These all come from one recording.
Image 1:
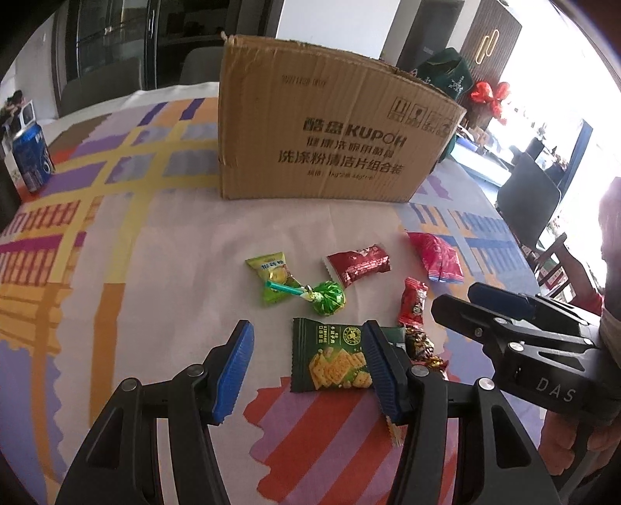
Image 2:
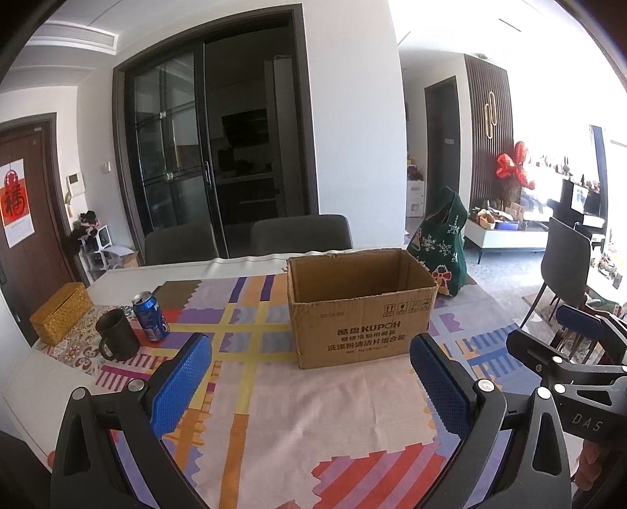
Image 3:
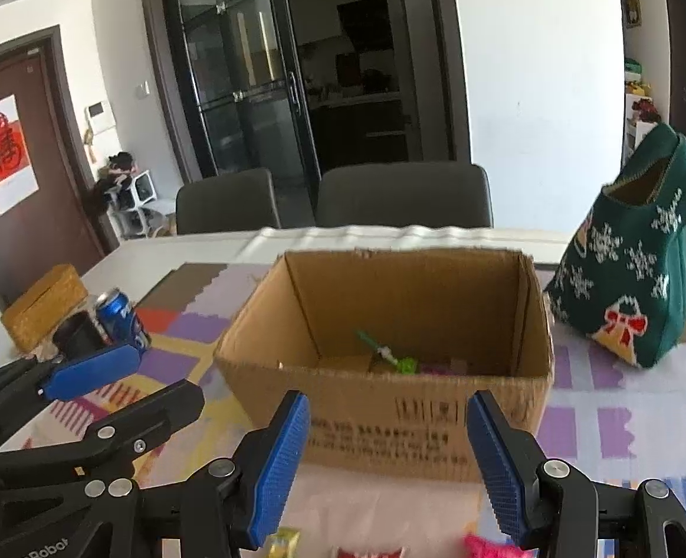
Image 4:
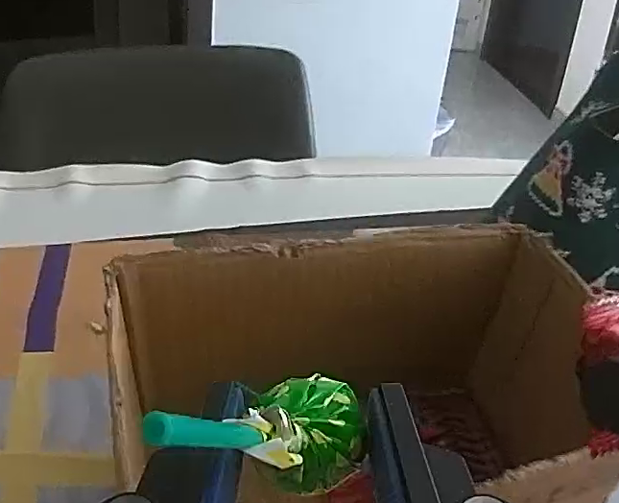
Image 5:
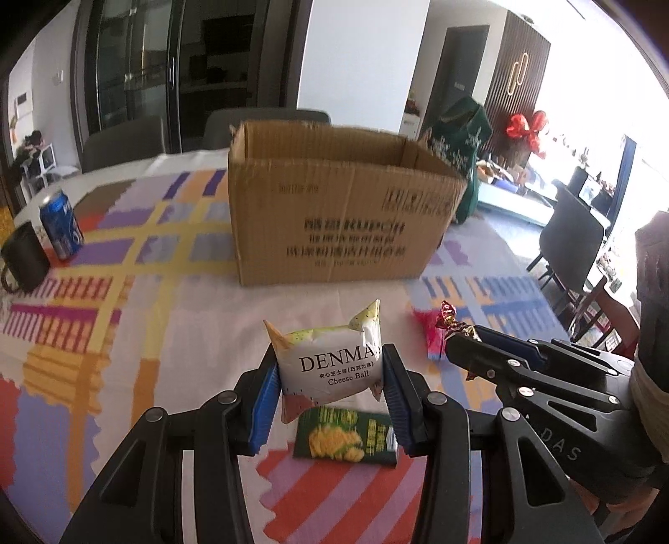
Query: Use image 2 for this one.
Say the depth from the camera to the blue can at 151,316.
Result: Close to 43.6 centimetres.
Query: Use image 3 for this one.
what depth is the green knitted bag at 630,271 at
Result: It's 27.8 centimetres away.
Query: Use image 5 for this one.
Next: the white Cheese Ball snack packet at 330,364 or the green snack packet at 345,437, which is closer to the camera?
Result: Should be the white Cheese Ball snack packet.
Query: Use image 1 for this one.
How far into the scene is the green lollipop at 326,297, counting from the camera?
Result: It's roughly 16.4 centimetres from the lens.
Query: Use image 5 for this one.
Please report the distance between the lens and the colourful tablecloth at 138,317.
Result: Approximately 22.8 centimetres.
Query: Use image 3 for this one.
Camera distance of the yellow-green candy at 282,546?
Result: It's about 23.9 centimetres away.
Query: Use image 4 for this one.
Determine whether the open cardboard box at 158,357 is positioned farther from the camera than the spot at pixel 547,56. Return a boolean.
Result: false
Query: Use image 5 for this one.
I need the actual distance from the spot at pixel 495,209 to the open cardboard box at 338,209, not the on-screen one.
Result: They're about 265.3 centimetres apart.
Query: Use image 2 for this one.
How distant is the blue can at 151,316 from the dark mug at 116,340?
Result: Straight line: 10.5 centimetres.
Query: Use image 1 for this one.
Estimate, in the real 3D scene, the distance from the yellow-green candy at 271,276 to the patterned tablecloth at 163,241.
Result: 10.6 centimetres or so.
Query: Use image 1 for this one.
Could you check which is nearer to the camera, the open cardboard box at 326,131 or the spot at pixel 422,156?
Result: Going with the open cardboard box at 326,131.
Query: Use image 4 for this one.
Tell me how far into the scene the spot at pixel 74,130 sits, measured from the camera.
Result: Looks like 63.4 centimetres.
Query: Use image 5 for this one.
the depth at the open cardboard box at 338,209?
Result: I'd say 22.3 centimetres.
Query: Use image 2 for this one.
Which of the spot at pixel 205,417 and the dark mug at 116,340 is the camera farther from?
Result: The more distant is the dark mug at 116,340.
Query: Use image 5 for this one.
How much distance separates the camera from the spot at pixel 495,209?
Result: I'd estimate 216.0 centimetres.
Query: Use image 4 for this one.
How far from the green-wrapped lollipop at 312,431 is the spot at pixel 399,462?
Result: Just about 2.3 centimetres.
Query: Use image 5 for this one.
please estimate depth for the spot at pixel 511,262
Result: 41.3 centimetres from the camera.
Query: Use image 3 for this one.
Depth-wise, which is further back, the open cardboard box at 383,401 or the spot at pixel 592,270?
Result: The more distant is the spot at pixel 592,270.
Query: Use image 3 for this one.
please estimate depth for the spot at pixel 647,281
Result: Close to 26.4 centimetres.
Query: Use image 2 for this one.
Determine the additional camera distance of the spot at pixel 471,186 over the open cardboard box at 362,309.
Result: by 176.3 centimetres
